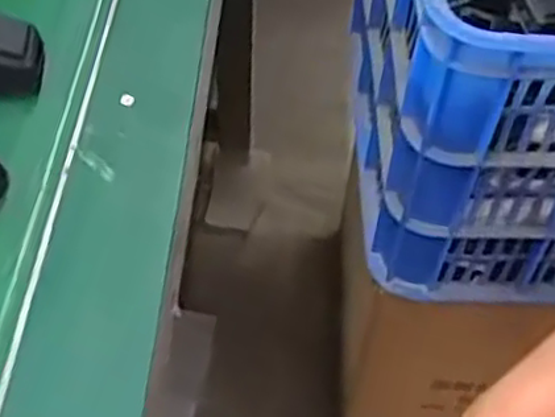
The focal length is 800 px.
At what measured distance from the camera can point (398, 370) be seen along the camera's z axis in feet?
2.85

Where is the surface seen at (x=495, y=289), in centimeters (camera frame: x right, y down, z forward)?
(19.1, 7.1, 70.3)

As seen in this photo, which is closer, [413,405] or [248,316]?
[413,405]

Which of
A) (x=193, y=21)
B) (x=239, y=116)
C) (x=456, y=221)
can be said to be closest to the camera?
(x=193, y=21)

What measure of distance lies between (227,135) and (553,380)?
1.00 m

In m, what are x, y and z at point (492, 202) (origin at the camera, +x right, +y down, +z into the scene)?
(0.168, -0.005, 0.622)

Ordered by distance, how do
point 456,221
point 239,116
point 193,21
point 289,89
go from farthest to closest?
1. point 289,89
2. point 239,116
3. point 456,221
4. point 193,21

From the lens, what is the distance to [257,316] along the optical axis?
122.2 cm

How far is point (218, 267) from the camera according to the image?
1.21 m

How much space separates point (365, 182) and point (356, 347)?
7.87 inches

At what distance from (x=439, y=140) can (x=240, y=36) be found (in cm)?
59.7

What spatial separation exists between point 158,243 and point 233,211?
0.86 m

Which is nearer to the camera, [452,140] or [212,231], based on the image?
[452,140]

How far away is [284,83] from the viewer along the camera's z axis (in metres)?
1.68

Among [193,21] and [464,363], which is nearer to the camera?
[193,21]

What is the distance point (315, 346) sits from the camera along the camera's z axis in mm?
1235

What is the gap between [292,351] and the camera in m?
1.23

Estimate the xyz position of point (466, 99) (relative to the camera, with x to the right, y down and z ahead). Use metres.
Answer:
(0.124, -0.072, 0.521)

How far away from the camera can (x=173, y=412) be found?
1.02 meters

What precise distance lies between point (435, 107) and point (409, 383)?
1.429ft

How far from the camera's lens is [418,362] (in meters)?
0.85

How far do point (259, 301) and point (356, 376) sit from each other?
13.37 inches

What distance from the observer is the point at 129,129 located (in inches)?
14.72
